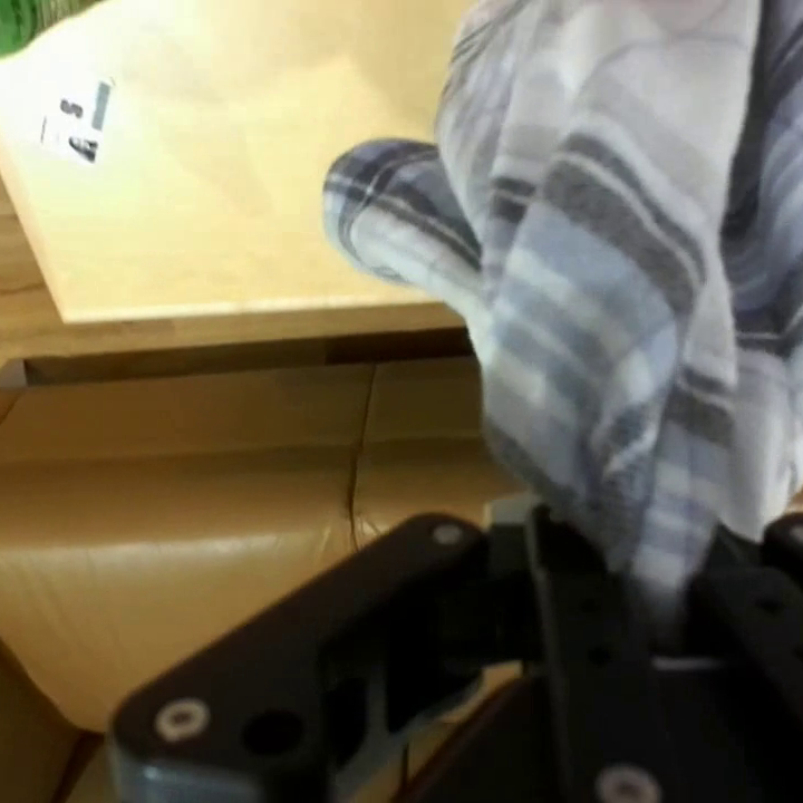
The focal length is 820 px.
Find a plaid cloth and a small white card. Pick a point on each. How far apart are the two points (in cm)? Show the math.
Plaid cloth: at (784, 124), depth ≈ 15.8 cm
Small white card: at (75, 115), depth ≈ 72.5 cm
Offset in the image plane ≈ 43.3 cm
Depth offset = 72.5 − 15.8 = 56.7 cm
Total distance = √(offset in the image plane² + depth offset²) = √(43.3² + 56.7²) = 71.3 cm
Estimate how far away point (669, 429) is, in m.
0.124
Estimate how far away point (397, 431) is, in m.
1.146
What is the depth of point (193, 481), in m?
1.106
